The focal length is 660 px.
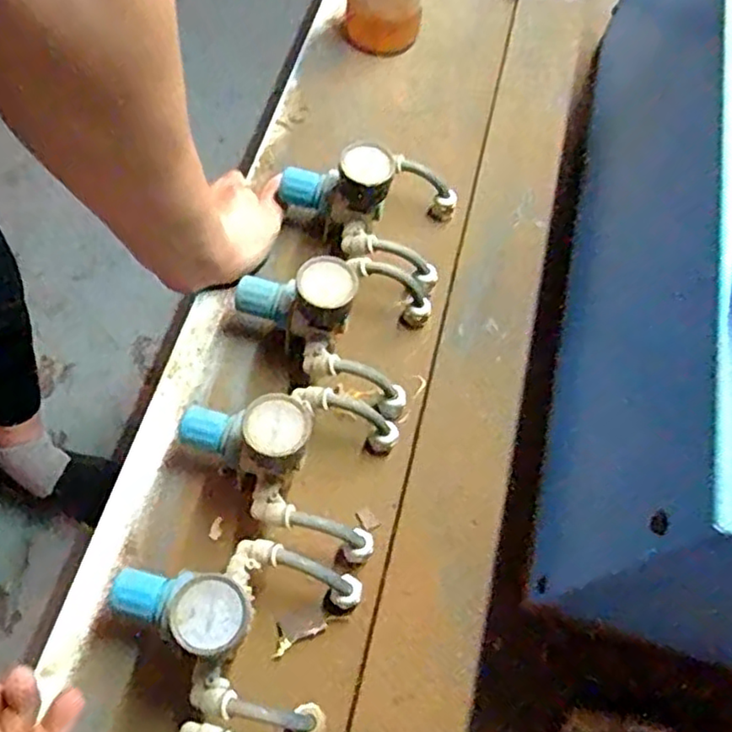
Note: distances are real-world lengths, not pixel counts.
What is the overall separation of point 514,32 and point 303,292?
0.41 m

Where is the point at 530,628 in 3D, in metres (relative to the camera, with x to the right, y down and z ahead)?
(0.103, 0.166, 0.416)

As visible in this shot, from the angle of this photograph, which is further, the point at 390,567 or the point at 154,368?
the point at 154,368

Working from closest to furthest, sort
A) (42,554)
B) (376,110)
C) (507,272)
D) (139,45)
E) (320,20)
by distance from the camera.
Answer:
(139,45), (507,272), (376,110), (320,20), (42,554)

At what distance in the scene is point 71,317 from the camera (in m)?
1.10

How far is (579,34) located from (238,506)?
550 mm

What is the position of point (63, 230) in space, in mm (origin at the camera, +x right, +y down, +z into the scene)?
(-534, -237, 1154)

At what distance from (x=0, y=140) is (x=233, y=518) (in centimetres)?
105.4

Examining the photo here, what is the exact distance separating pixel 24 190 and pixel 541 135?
37.73 inches

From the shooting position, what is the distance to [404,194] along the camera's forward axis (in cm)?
55.7

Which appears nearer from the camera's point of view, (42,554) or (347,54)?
(347,54)

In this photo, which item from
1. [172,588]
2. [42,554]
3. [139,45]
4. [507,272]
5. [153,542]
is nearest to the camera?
[139,45]

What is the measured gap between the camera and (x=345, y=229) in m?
0.52

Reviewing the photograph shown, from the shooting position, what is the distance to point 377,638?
0.42 meters

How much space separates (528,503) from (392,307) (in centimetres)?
18.1

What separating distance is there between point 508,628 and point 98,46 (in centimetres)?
39.5

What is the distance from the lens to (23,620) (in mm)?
901

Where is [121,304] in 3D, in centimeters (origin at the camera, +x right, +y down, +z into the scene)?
(-42.3, -10.5, 112.7)

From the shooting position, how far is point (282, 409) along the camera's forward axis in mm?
395

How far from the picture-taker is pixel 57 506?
3.117 feet

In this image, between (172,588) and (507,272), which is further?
(507,272)

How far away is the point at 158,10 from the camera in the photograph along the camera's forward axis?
1.024 feet

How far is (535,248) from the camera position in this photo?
1.837ft
